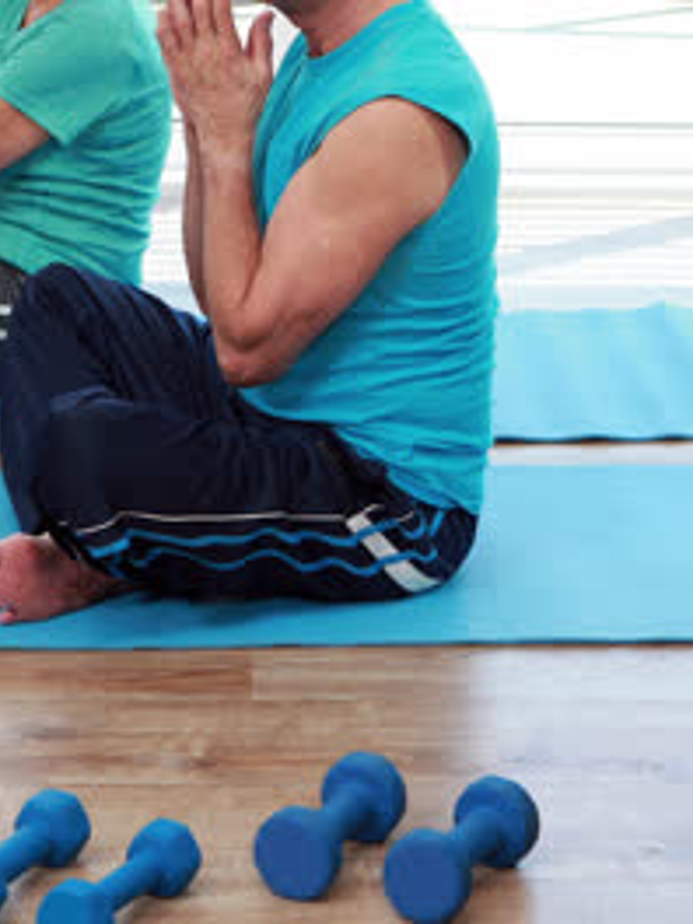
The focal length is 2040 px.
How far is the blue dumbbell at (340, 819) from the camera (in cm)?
184.4
